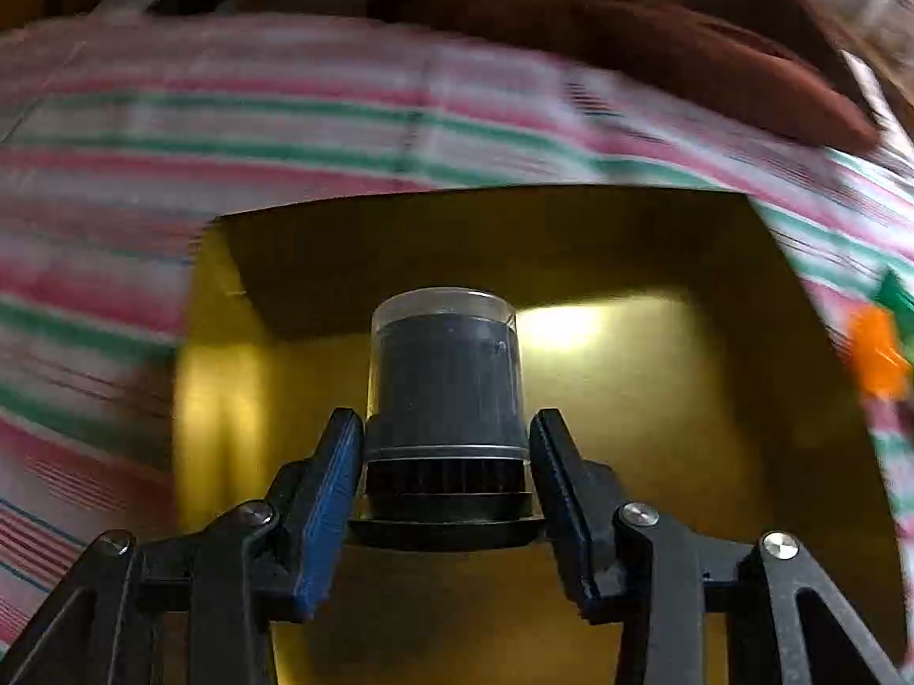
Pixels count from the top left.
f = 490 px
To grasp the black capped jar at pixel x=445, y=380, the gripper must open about 38 millimetres.
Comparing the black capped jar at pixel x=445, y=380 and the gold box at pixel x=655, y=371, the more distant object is the gold box.
